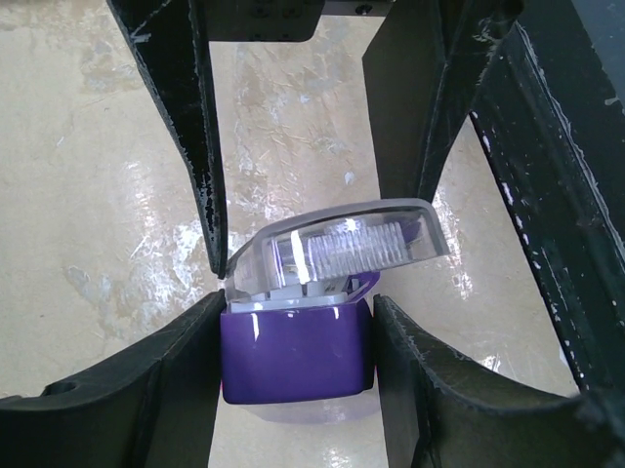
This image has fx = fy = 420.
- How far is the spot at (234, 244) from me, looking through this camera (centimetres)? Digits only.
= 32.1
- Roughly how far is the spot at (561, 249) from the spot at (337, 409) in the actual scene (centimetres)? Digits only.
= 20.1
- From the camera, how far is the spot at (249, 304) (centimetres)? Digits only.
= 11.4
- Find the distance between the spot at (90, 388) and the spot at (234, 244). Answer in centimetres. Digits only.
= 24.9
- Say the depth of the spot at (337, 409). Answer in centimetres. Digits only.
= 29.2
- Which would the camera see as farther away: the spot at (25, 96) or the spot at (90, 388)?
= spot at (25, 96)
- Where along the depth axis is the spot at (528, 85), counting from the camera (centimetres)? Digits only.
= 33.0
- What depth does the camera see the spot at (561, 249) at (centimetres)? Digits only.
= 30.4
